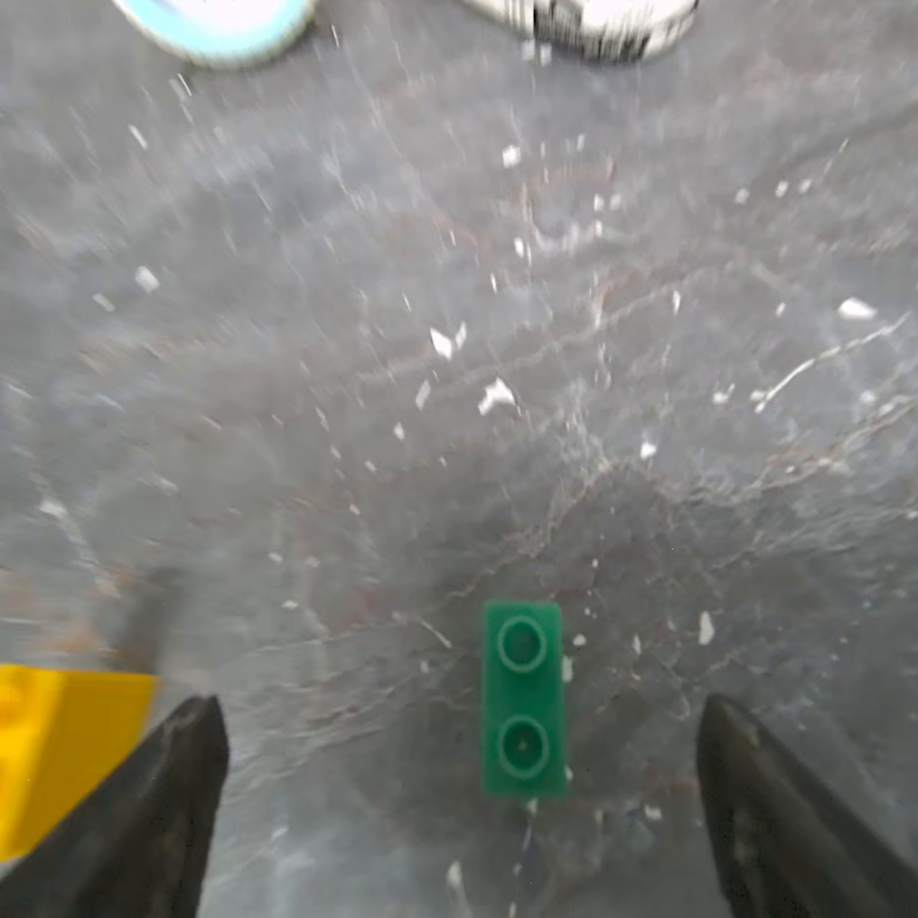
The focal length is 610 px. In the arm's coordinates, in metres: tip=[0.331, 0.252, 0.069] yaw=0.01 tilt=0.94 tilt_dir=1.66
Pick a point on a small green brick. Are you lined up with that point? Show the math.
Small green brick: at (523, 699)
Where the gripper would land, going straight down: (485, 723)
Gap right in the image ≈ 0.007 m
Gap up in the image ≈ 0.004 m
Image right, in the arm's axes = (cos(yaw), sin(yaw)) = (cos(0.01), sin(0.01)) = (1.000, 0.010)
Image up, in the arm's axes = (-sin(yaw), cos(yaw)) = (-0.010, 1.000)
Move = gap right × image right + gap up × image up = 0.007 × (1.000, 0.010) + 0.004 × (-0.010, 1.000) = (0.007, 0.004) m
New position = tip + move = (0.331, 0.252) + (0.007, 0.004) = (0.338, 0.256) m
Distance to move = √(0.007² + 0.004²) = 0.008 m
Lined up (within 0.02 m)? 0.008 < 0.02, so yes
